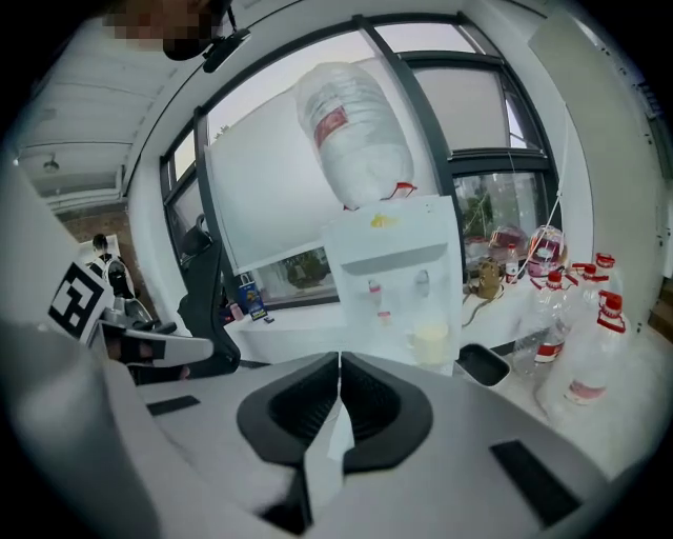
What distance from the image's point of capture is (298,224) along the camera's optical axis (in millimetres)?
1036

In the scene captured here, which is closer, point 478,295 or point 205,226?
point 478,295

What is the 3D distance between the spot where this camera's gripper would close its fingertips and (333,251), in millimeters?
276

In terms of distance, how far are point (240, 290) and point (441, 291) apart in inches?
48.21

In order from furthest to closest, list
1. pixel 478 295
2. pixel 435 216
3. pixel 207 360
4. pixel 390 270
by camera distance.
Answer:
pixel 478 295 → pixel 207 360 → pixel 390 270 → pixel 435 216

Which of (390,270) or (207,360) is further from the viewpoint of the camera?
(207,360)

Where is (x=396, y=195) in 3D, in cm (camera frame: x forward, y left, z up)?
(35.2, -14.1, 19.0)

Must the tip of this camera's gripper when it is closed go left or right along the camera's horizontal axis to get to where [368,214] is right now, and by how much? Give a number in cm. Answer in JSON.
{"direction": "right", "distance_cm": 6.9}

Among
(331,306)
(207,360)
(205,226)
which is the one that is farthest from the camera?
(205,226)

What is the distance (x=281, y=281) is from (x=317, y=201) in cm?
69.2

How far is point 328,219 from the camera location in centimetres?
97.8

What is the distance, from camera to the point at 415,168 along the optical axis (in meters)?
0.748

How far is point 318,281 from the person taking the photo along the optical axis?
116.1 cm

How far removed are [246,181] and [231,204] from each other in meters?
0.246

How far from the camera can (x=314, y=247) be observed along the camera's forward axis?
1.062m

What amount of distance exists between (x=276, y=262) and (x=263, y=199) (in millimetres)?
488

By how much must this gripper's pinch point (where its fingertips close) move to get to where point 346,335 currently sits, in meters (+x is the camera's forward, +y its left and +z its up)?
(0.670, -0.045, -0.265)

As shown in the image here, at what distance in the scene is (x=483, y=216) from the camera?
0.843m

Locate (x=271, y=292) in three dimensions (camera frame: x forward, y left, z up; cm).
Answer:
(132.6, 59.1, -17.0)

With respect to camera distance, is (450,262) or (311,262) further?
(311,262)

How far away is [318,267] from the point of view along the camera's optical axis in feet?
3.699

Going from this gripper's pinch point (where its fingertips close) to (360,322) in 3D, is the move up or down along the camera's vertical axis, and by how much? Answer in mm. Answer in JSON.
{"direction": "down", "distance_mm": 81}

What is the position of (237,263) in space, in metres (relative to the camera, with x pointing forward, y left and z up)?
(1.290, 0.922, 0.083)

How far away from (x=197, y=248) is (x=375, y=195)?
3.271ft

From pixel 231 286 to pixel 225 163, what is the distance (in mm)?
1069

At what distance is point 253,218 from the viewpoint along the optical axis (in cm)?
110.1

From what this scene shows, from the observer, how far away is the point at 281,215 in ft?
3.414
